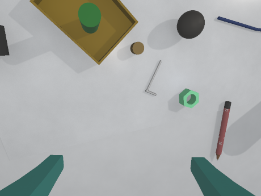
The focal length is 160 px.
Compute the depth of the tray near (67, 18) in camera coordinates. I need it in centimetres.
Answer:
18.4
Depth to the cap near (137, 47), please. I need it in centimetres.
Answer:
20.3
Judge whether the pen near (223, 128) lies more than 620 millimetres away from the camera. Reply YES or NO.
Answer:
NO
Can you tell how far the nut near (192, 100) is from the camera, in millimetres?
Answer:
253
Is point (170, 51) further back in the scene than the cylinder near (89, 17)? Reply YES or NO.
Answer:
YES
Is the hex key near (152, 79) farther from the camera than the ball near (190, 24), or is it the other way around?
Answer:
hex key
